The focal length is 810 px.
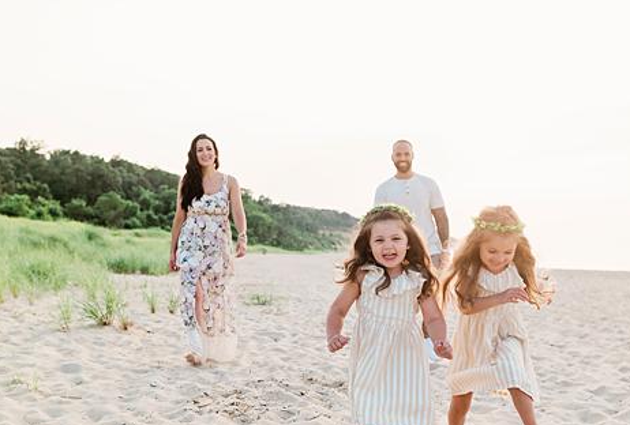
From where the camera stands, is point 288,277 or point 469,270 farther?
point 288,277

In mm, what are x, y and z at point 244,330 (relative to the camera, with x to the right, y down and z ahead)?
(-820, 1377, 9390)

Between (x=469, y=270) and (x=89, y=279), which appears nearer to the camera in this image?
(x=469, y=270)

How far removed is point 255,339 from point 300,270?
14.5 m

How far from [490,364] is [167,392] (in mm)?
2821

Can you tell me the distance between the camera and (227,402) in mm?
5844

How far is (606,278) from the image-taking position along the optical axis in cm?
2432

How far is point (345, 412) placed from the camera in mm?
5755

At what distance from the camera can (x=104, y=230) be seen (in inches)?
934

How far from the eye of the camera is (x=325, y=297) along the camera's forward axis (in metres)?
14.8

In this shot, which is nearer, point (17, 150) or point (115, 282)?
point (115, 282)

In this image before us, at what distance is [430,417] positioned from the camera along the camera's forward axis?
4022mm

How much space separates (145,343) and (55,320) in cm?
134

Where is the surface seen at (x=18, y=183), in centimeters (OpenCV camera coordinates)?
(-1211, -119, 3308)

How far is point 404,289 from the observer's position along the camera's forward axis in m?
4.09

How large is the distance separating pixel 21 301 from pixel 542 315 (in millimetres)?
8007

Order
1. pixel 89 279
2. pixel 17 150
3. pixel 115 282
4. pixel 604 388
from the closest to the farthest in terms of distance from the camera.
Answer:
pixel 604 388
pixel 89 279
pixel 115 282
pixel 17 150

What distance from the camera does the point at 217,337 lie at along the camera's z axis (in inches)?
289

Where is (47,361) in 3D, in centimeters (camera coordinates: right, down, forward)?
(-232, 129, 694)

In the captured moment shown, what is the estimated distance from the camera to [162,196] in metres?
31.3

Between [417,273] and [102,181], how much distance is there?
98.1 ft

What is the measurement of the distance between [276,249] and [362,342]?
3005 cm

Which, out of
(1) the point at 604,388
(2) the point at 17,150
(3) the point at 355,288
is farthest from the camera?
(2) the point at 17,150
